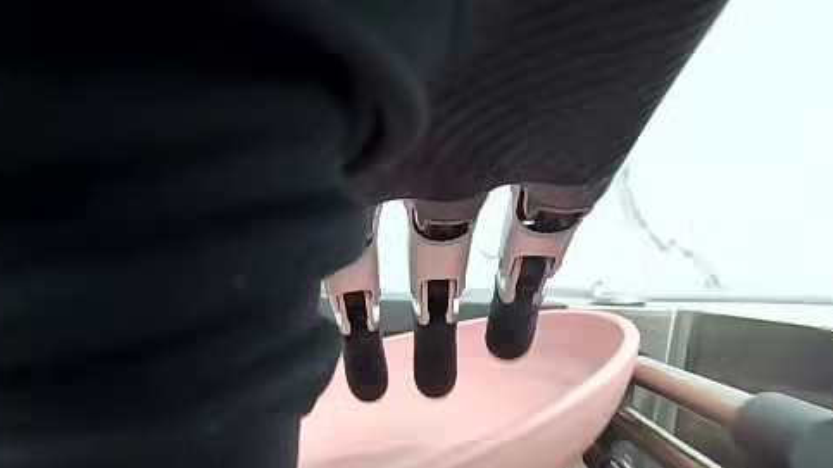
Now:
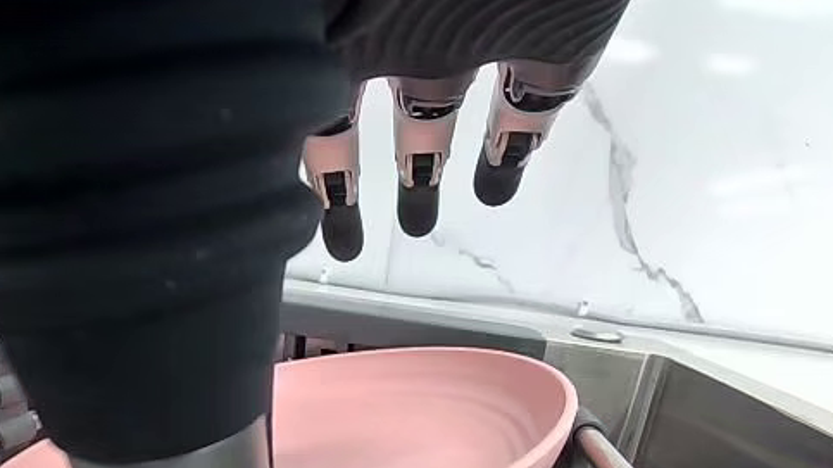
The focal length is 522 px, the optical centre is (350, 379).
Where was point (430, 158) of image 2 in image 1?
moved
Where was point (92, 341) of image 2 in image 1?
on the gripper
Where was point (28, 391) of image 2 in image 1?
on the gripper
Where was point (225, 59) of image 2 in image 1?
on the gripper
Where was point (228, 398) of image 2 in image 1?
on the gripper
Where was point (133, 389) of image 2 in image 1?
on the gripper
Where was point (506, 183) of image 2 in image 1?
moved
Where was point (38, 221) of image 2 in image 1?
on the gripper
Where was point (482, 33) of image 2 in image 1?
on the gripper
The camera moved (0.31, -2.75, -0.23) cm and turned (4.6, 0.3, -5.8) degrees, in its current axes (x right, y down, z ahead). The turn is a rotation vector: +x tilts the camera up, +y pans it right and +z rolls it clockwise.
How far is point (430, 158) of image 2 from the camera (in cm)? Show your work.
In image 1: it moved, so can't triangulate
Estimated depth ≈ 17.3 cm
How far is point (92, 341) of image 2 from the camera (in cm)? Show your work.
In image 1: it moves with the camera, so can't triangulate
Estimated depth ≈ 4.7 cm
